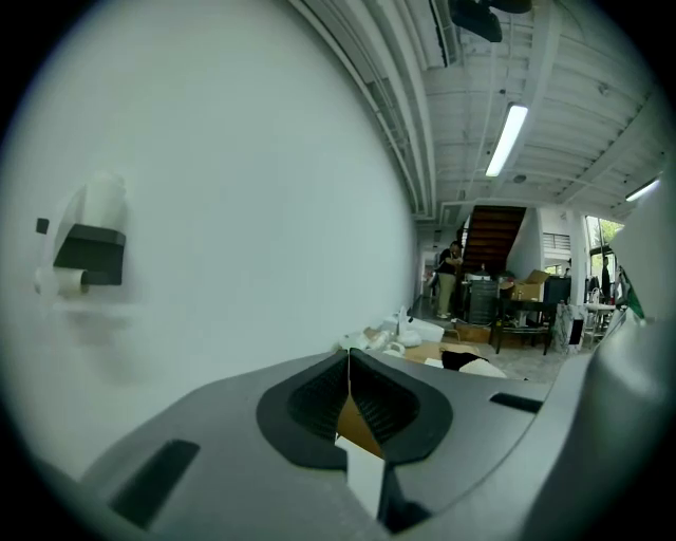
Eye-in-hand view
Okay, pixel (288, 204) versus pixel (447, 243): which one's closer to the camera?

pixel (288, 204)

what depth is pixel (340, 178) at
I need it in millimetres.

795

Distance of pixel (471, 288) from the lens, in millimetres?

2536

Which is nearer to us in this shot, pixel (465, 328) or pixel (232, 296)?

pixel (232, 296)

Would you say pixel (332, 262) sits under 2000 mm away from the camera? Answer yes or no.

yes

